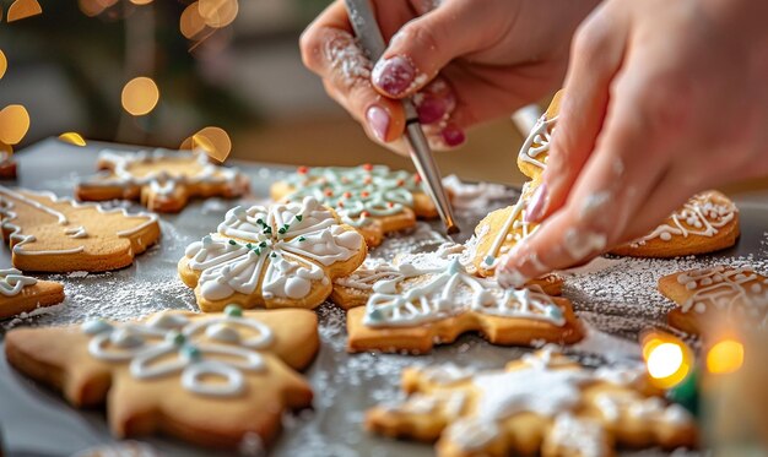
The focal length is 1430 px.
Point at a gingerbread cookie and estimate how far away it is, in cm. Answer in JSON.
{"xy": [179, 370], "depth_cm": 42.0}
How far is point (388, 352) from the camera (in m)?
0.455
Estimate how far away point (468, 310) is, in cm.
46.6
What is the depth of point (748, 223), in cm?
57.8
